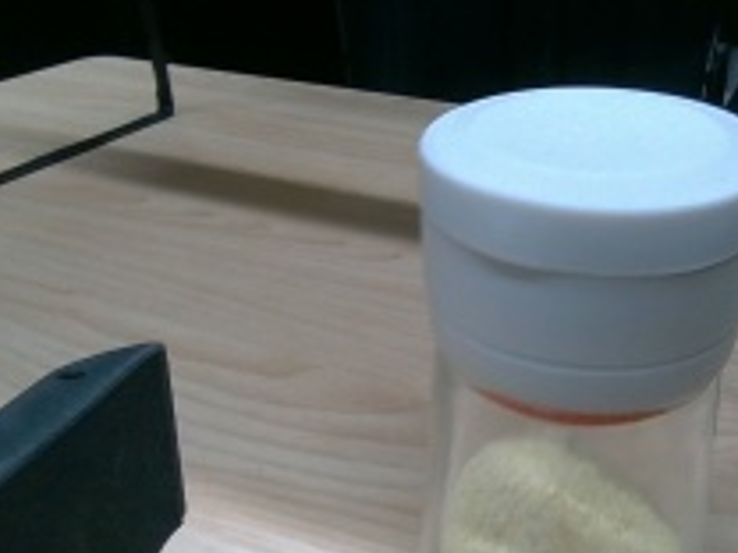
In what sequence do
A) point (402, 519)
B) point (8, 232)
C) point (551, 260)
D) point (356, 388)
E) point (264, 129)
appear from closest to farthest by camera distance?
point (551, 260) → point (402, 519) → point (356, 388) → point (8, 232) → point (264, 129)

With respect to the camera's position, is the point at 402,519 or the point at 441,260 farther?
the point at 402,519

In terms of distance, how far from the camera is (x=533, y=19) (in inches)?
86.31

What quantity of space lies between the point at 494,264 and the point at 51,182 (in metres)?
0.394

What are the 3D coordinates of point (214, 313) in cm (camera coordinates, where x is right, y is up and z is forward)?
(-6.1, -1.6, 32.4)

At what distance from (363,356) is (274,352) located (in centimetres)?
3.4

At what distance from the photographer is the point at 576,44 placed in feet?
7.051

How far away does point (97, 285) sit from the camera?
350mm

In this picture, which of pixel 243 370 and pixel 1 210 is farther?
pixel 1 210

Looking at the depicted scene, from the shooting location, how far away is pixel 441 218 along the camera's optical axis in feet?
0.368

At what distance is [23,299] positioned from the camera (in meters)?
0.342

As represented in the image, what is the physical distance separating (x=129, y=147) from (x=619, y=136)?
0.422 metres

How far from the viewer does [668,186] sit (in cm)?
10.1

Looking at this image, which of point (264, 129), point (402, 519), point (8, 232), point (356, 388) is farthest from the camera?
point (264, 129)

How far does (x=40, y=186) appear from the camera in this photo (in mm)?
447

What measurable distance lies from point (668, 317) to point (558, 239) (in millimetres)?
21

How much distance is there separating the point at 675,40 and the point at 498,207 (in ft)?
6.829

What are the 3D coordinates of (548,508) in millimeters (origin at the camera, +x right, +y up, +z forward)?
(31, -40, 127)

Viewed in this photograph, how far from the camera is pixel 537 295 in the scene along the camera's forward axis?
10.6 cm

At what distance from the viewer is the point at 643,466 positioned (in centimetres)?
12.2

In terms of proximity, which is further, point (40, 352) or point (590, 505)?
point (40, 352)

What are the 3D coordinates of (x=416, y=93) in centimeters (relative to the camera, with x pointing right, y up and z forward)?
(12.1, 43.8, 188.0)
